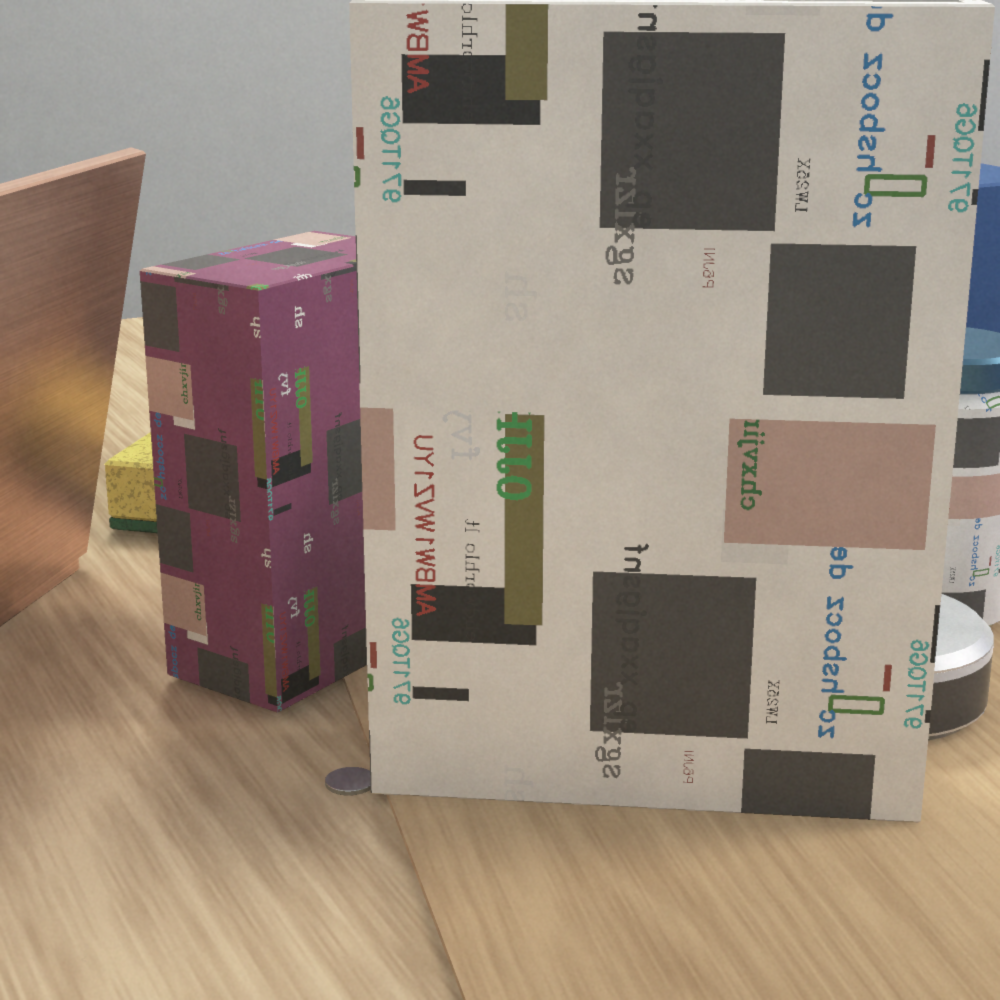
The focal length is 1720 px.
> How far do you reckon the box near (258, 465) is from the coin near (348, 781)? Give it in cm.
12.2
> Compute the depth of the box near (258, 465) in camera coordinates. Give it in cm.
64.3
> What's the distance from my viewpoint to the spot at (259, 294)? Give it in cm.
62.0
